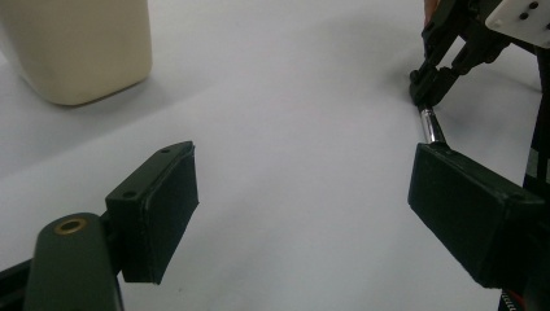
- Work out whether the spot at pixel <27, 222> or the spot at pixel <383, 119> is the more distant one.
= spot at pixel <383, 119>
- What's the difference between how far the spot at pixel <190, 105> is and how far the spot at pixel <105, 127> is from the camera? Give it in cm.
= 3.1
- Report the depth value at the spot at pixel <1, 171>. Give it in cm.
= 16.2
